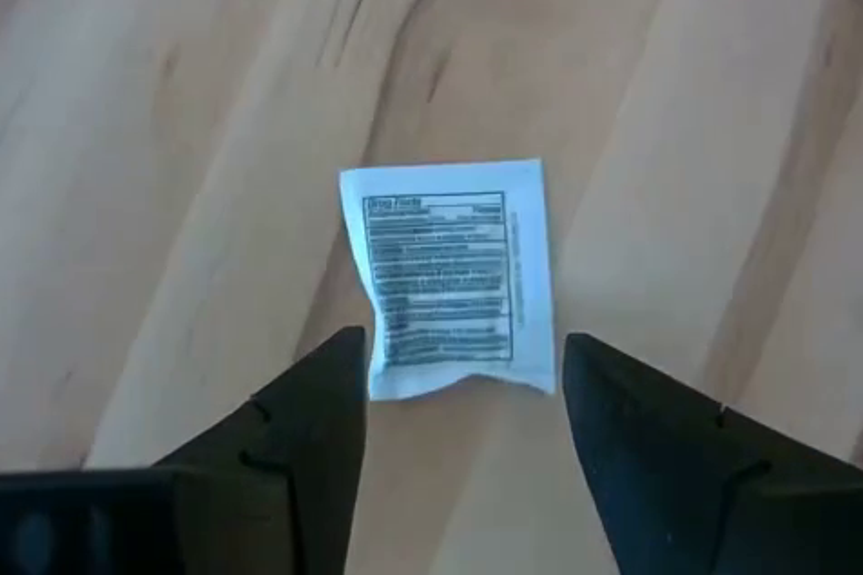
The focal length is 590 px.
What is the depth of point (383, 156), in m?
0.143
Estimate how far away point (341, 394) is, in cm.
8.1
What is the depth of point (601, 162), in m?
0.145
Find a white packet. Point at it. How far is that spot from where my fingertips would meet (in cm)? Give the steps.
Where the fingertips would meet: at (473, 356), depth ≈ 11.0 cm
White packet: at (443, 220), depth ≈ 14.2 cm
Ahead = object depth - fingertip depth = 14.2 - 11.0 = 3.2 cm
Right of the fingertips ≈ -0.4 cm
Down from the fingertips ≈ -2.7 cm
Distance = sqrt(ahead^2 + right^2 + down^2) = sqrt(3.2^2 + (-0.4)^2 + (-2.7)^2) = 4.2 cm
